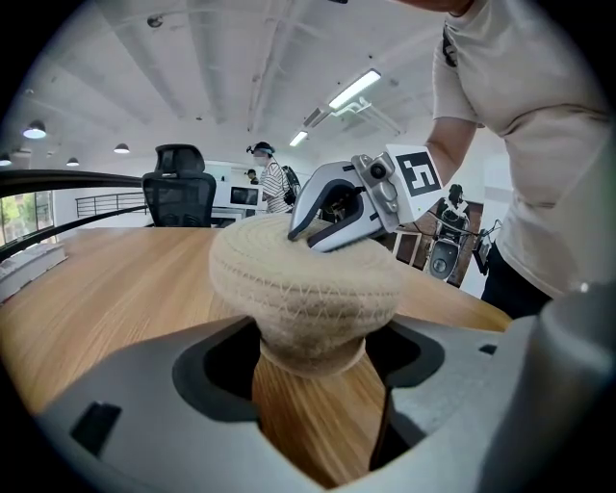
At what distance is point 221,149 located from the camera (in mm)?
4148

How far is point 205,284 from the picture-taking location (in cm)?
18.4

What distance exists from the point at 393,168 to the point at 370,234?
0.079 meters

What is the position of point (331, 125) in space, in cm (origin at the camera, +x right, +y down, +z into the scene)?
(60.3, -334.8, 340.2)

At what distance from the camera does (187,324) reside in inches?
4.47

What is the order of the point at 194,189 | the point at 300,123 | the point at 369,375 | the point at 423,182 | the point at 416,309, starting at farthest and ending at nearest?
the point at 300,123 > the point at 194,189 > the point at 416,309 > the point at 423,182 > the point at 369,375

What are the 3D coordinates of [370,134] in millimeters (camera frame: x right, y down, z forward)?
(1579, -2912, 3139)

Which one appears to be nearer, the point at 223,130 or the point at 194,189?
the point at 194,189

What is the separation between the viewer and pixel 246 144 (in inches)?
175.24

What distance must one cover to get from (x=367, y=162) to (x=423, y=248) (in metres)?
2.920

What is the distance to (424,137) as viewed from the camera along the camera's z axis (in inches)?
77.05

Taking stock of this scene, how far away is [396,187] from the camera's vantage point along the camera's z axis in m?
0.149

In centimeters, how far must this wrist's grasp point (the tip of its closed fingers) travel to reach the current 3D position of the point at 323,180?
12.4

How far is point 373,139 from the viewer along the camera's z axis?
305.0cm

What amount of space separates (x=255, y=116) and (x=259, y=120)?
29.1 cm

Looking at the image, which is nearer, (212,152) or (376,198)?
(376,198)

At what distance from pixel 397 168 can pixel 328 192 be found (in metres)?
0.082

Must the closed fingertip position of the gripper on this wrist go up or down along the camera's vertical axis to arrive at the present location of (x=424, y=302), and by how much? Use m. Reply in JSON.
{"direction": "down", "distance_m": 0.047}

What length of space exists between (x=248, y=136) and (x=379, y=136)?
4.368 meters

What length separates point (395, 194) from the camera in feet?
0.499

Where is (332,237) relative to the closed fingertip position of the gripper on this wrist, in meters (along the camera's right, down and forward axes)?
(0.014, -0.061, 0.033)

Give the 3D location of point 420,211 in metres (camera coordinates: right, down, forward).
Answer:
(0.122, -0.037, 0.137)

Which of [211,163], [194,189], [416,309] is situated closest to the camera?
[416,309]

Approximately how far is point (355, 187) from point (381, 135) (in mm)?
4084

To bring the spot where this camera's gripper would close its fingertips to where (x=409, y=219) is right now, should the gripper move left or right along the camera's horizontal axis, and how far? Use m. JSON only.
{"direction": "right", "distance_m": 0.107}

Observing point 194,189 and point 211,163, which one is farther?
point 211,163

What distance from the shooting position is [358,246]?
0.481 ft
